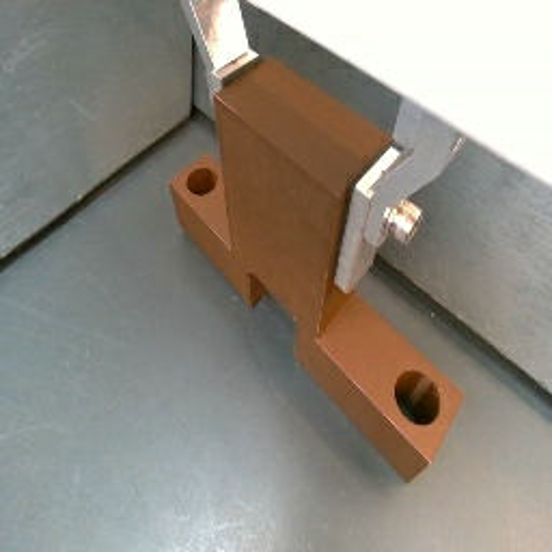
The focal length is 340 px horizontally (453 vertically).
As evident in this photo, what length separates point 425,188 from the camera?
198 millimetres

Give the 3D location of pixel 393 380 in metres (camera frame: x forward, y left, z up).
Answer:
(0.152, -0.056, -0.034)

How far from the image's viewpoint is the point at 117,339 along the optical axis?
20.0 centimetres

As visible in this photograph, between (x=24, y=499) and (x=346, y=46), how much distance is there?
0.658 ft

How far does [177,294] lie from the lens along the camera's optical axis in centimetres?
21.4

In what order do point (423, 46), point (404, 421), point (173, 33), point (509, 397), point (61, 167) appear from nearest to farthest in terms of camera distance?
point (423, 46), point (404, 421), point (509, 397), point (61, 167), point (173, 33)

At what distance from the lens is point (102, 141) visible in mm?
254

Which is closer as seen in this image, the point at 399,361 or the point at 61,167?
the point at 399,361

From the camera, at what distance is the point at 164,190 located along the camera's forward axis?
0.257 meters

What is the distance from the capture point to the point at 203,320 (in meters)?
0.205

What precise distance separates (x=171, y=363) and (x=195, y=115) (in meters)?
0.181

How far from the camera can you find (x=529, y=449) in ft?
0.541

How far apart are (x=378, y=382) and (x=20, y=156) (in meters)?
0.250

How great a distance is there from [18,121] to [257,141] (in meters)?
0.194

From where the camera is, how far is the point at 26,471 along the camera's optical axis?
0.168 m

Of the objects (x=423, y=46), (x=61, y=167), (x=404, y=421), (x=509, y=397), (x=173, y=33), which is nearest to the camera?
(x=423, y=46)

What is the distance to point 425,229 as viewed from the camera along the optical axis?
197 millimetres

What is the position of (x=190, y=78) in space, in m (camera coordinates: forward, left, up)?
(0.291, 0.068, 0.130)

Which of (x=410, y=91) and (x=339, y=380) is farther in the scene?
(x=339, y=380)

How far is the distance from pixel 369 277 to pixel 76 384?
18.0 cm

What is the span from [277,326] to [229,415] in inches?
1.87

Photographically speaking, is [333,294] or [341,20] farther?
[333,294]

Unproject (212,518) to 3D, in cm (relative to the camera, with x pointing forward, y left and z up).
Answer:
(15.6, 2.7, -8.4)
